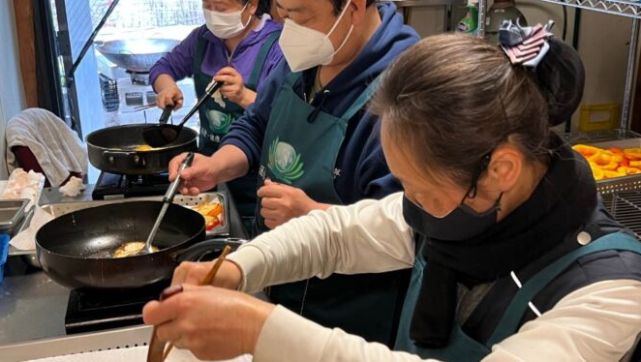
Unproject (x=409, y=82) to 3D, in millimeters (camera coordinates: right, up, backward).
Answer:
(122, 135, -971)

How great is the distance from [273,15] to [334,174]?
2041 mm

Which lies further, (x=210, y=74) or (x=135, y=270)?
(x=210, y=74)

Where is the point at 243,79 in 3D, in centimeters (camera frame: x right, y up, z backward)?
(-29, 38, -261)

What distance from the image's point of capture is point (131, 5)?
3684mm

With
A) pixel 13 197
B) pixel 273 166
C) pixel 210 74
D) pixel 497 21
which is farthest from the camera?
pixel 497 21

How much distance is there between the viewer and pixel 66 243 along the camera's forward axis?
5.73 ft

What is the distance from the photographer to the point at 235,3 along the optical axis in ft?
8.66

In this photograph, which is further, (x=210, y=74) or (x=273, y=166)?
(x=210, y=74)

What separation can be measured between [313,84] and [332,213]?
0.58 meters

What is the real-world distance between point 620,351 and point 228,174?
1.37m

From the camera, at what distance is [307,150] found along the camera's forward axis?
1708 millimetres

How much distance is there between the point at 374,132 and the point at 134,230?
0.71 metres

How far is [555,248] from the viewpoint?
0.99 m

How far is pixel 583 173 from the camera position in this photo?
1010 mm

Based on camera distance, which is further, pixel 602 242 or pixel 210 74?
pixel 210 74

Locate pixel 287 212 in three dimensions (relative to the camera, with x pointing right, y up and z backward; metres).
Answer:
(-0.07, -0.07, -1.52)

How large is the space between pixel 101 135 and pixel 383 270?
4.96ft

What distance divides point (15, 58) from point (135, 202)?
207cm

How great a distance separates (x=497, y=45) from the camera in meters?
1.01

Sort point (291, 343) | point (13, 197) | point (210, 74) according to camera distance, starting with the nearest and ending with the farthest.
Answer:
point (291, 343)
point (13, 197)
point (210, 74)

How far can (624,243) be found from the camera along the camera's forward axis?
0.97m

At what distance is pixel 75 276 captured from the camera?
1.42 metres
